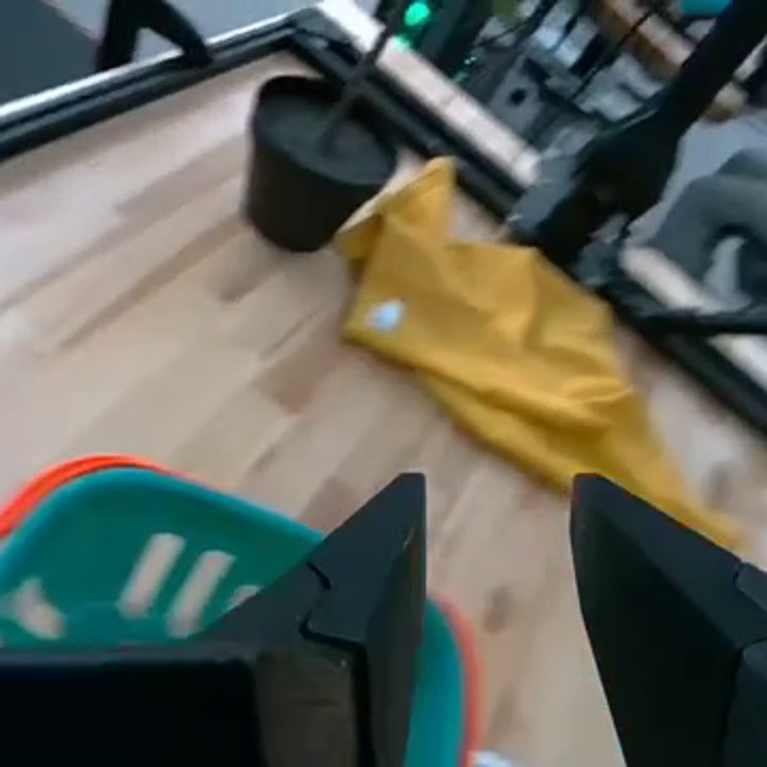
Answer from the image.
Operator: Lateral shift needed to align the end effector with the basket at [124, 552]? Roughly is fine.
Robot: Left 18 centimetres.
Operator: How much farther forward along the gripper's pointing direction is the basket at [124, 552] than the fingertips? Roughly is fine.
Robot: 21 centimetres.
